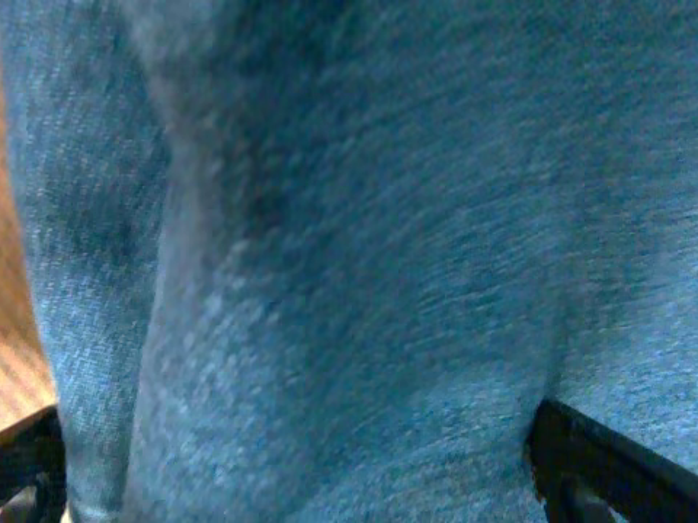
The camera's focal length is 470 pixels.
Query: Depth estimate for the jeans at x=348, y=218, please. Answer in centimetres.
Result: 8.5 cm
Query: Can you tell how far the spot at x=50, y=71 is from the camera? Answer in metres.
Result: 0.077 m
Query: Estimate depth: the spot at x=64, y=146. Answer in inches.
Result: 3.1 in
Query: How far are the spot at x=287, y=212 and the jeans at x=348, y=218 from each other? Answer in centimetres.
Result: 1.1 cm
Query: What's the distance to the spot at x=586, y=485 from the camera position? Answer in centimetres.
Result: 8.3 cm
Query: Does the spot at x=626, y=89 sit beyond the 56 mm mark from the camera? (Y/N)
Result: Y
